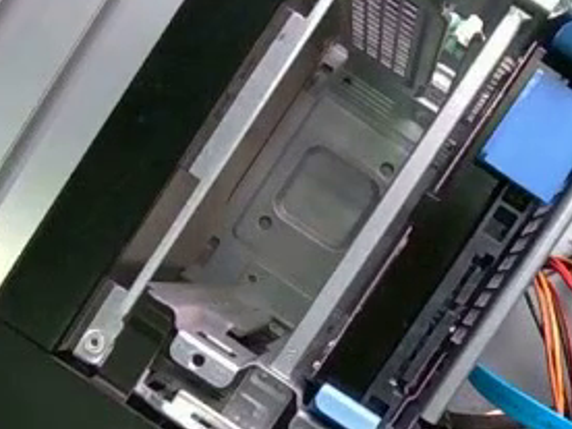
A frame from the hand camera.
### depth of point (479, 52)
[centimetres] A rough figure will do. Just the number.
20

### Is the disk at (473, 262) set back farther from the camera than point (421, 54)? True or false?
false

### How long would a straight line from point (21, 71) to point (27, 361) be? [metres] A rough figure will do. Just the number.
0.22

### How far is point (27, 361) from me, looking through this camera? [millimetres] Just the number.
189

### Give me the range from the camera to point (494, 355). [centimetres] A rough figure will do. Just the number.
34

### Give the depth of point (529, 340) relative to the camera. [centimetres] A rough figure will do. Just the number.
34

